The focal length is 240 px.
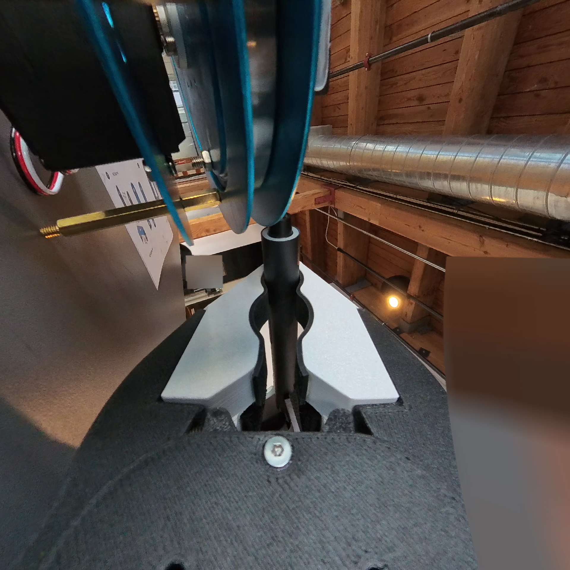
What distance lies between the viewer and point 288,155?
68 mm

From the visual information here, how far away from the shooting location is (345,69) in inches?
83.92

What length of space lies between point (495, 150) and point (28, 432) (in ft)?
6.080

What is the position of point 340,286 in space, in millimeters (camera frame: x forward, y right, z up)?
(3665, 849, -20)

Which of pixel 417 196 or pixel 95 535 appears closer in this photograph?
pixel 95 535

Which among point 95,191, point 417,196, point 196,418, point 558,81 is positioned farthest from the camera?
point 417,196

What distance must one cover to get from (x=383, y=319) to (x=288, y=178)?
3.306 meters

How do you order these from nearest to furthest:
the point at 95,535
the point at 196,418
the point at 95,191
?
the point at 95,535 → the point at 196,418 → the point at 95,191

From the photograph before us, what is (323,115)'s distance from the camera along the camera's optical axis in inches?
140.10

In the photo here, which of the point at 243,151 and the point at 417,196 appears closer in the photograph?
the point at 243,151

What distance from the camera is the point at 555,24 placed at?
1.373 meters

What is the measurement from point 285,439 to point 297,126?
0.246ft

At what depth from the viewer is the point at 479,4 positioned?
1.418m

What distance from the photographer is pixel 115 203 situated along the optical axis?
0.178 meters

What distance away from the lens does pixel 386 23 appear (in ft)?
7.413

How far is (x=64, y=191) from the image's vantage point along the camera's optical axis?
111 mm

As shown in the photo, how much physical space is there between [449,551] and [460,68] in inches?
96.56

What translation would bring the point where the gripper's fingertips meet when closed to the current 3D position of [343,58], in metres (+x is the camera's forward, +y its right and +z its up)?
(2.714, 0.696, 2.703)

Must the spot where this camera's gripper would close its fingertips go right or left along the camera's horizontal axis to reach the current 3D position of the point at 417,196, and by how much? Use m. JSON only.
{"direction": "right", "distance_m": 1.219}

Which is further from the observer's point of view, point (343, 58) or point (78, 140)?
point (343, 58)

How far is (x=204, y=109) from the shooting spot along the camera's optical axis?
0.076 m

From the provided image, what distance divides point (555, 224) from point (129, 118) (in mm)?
2041

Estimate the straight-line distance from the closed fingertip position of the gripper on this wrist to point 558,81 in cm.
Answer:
239.0

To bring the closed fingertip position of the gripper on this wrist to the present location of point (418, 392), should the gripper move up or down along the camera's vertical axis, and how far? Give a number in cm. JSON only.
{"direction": "down", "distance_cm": 4.4}

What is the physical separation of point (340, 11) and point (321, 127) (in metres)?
1.255

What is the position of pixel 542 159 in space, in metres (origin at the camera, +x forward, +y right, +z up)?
(1.106, 1.191, 0.581)

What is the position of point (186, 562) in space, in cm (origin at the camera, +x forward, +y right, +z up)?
(3.8, -1.6, -4.4)
